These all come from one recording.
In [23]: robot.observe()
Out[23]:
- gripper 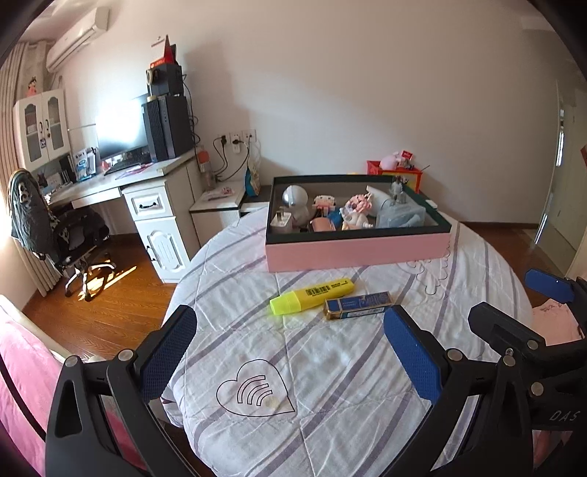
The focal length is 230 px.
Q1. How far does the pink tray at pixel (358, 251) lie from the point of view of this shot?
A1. Approximately 0.30 meters.

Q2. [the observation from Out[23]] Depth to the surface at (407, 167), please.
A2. It's 1.30 meters away.

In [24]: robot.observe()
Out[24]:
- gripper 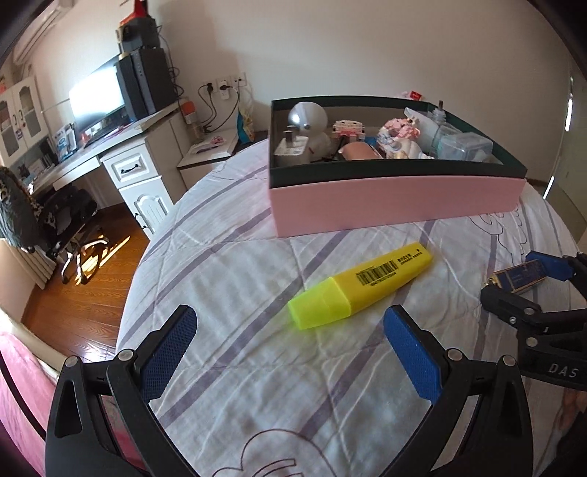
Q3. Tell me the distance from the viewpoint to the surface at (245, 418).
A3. Roughly 0.09 meters from the viewpoint.

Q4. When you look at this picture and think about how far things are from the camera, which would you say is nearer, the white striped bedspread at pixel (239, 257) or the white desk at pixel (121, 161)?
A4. The nearer one is the white striped bedspread.

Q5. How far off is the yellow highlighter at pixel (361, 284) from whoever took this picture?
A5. Depth: 0.12 meters.

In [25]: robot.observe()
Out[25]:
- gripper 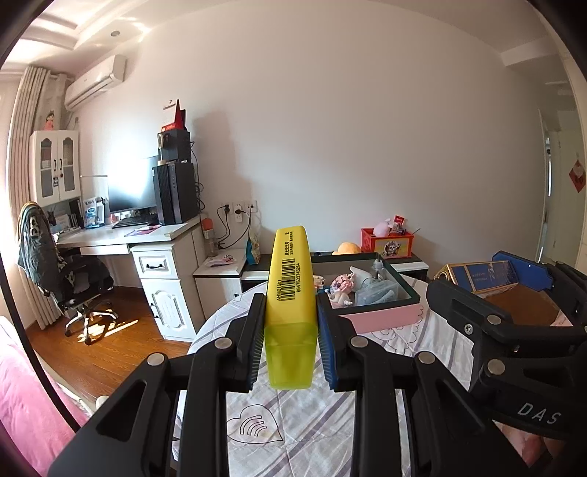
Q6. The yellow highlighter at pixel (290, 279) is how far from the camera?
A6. Around 0.12 meters.

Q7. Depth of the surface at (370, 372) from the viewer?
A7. It's roughly 0.06 meters from the lens.

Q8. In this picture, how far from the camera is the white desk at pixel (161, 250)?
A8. Approximately 1.06 meters.

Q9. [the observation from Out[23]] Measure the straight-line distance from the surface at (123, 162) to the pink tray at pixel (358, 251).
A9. Close to 1.73 meters.

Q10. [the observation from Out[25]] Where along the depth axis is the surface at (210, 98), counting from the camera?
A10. Its depth is about 1.33 meters.

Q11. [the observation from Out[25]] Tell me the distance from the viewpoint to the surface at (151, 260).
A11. 1.08 meters.

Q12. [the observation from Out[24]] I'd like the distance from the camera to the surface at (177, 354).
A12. Roughly 0.08 meters from the viewpoint.

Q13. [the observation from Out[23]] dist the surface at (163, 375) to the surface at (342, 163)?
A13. Around 1.54 meters.

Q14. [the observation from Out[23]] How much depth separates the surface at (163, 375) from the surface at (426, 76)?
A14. Something like 0.97 meters.

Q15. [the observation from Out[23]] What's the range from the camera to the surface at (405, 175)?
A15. I'd estimate 1.25 meters.

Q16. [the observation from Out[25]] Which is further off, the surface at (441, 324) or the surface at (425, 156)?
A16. It's the surface at (425, 156).

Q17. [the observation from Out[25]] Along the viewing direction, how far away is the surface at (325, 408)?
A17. Its depth is about 0.22 meters.

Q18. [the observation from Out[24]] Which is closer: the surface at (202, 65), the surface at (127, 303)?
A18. The surface at (127, 303) is closer.

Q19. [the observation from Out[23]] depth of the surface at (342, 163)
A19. About 1.43 meters.

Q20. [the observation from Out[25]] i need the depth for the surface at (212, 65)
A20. The depth is 1.25 meters.

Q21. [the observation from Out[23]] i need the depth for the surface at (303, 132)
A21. The surface at (303, 132) sits about 1.33 meters away.

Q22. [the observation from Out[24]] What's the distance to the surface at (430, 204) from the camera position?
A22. I'd say 0.16 meters.

